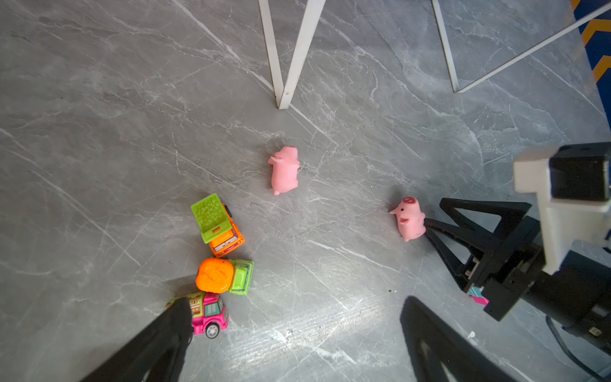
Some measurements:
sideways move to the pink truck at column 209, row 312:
7.5 centimetres to the left
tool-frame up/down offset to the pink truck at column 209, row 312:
8.6 centimetres down
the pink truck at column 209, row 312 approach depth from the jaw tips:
6.0 centimetres
